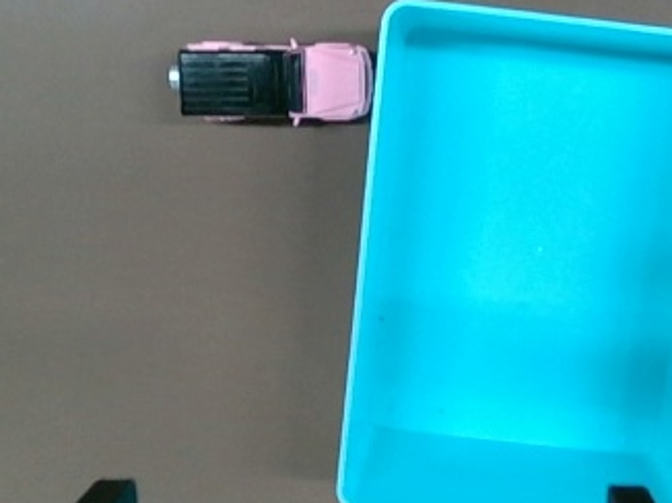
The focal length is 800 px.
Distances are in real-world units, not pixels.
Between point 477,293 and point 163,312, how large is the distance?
0.230m

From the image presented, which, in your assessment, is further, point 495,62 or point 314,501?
point 314,501

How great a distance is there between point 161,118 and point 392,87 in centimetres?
17.2

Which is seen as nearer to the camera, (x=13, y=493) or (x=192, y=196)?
(x=192, y=196)

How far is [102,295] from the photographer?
0.611 meters

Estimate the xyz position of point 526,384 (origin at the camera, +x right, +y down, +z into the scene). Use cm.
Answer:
(14.0, 9.7, 57.8)

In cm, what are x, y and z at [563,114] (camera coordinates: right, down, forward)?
(15.7, -9.5, 53.3)

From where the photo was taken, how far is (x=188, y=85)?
0.528 meters

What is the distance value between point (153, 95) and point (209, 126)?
0.044 metres

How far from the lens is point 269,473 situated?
0.627 meters

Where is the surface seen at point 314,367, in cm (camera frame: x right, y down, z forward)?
(-1.5, 8.6, 60.2)

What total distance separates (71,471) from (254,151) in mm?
290

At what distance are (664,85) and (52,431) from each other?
519 millimetres

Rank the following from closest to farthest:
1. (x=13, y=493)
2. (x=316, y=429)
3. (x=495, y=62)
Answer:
(x=495, y=62), (x=316, y=429), (x=13, y=493)

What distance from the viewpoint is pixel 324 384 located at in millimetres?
604

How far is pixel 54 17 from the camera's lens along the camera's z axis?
22.38 inches

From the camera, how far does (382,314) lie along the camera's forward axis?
58.1 centimetres

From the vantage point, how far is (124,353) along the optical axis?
0.619m

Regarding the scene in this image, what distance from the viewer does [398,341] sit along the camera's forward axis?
0.586 metres

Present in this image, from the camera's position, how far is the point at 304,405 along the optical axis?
24.02 inches

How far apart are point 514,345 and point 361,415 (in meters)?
0.122

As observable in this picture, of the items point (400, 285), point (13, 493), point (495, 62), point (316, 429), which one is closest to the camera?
point (495, 62)

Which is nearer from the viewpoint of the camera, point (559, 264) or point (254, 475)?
point (559, 264)
